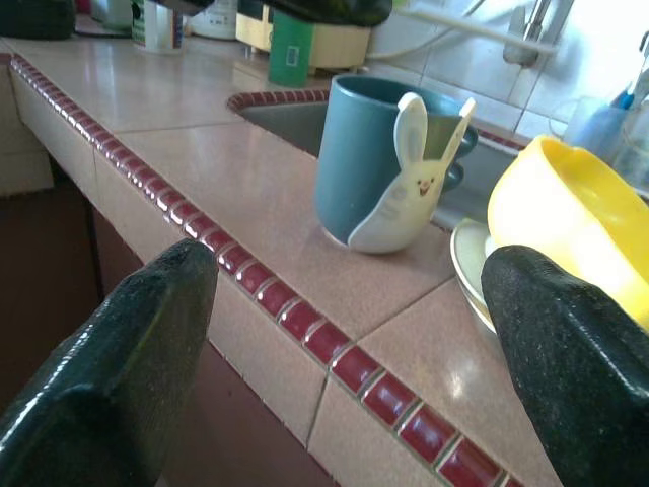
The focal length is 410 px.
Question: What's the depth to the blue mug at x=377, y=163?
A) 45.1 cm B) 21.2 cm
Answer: B)

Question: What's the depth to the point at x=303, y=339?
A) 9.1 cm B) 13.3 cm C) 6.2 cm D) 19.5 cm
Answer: D)

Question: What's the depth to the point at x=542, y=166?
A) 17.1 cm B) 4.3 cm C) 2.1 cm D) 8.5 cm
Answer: A)

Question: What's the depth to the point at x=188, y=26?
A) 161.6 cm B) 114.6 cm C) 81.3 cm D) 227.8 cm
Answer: C)

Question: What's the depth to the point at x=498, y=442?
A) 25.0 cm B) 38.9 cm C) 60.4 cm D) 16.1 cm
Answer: D)

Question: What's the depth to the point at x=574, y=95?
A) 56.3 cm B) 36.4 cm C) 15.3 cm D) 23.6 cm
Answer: A)

